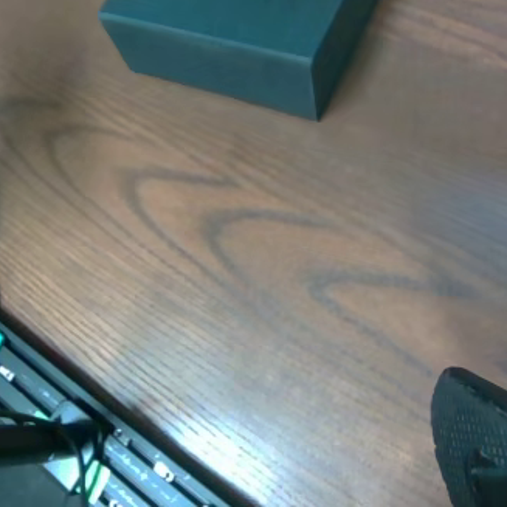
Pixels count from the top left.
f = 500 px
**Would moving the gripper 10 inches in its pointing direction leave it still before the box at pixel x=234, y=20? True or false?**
true

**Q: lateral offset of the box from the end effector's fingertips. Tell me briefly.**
About 1.6 inches to the right, I think.

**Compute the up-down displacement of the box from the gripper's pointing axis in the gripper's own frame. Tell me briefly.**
It's 2.1 inches up.

